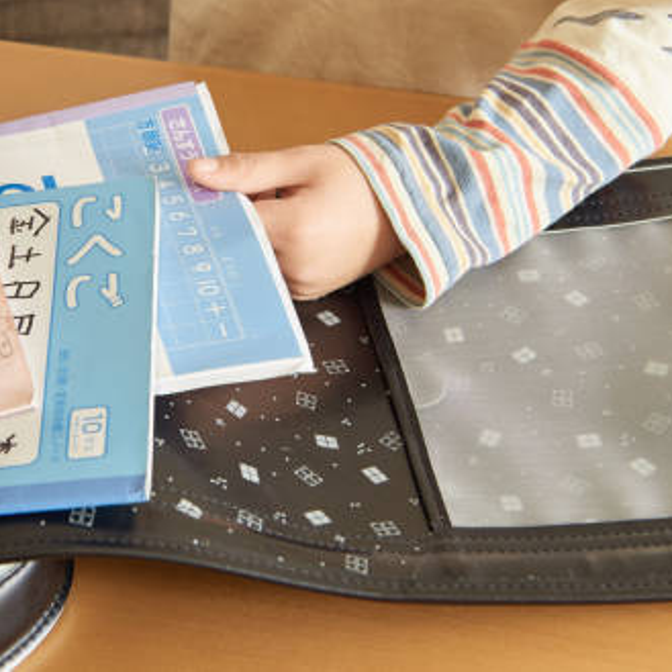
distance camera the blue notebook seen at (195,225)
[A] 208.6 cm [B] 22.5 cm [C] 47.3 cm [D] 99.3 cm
D
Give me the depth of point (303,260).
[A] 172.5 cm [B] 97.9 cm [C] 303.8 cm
B
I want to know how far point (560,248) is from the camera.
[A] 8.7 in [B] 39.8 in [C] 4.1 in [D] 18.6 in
B
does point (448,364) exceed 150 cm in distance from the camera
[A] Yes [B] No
B
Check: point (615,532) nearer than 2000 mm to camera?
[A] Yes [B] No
A
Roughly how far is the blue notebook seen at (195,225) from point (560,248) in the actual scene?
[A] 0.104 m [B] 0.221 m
B
